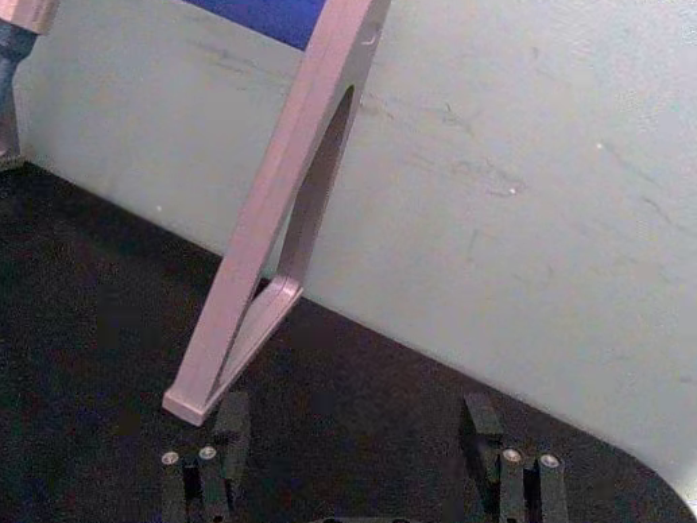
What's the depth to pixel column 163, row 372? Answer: approx. 32.3 centimeters
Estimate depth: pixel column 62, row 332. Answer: approx. 32.0 centimeters
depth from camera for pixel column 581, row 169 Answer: approx. 36.9 centimeters
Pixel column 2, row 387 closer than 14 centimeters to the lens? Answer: no
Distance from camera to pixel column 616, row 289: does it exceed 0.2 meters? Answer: yes
